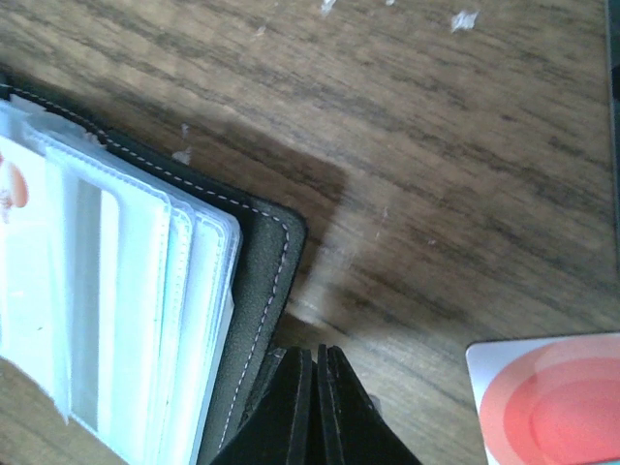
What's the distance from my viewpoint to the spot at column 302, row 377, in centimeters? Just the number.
7.6
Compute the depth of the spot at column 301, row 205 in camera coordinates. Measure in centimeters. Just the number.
9.7
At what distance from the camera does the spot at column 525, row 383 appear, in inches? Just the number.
3.8
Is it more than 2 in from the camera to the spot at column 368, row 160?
Yes
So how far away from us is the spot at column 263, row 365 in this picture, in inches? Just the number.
4.4
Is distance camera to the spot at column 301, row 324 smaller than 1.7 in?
No
